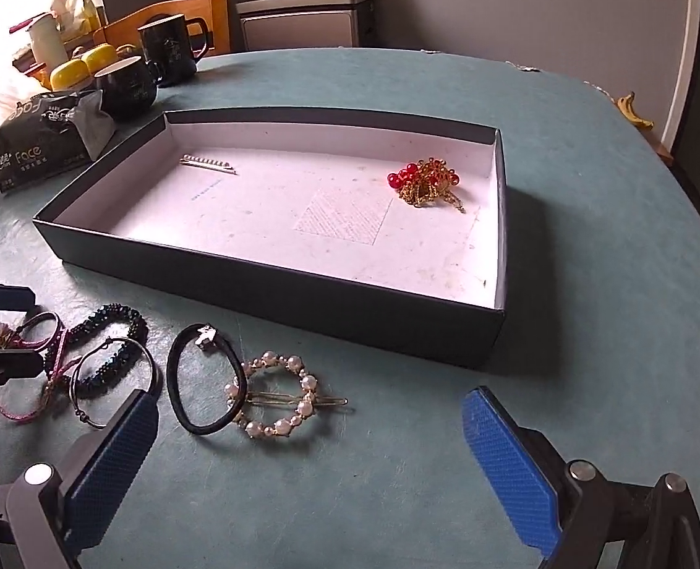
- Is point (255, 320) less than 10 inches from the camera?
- Yes
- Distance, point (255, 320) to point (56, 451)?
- ~4.9 inches
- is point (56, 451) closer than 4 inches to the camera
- No
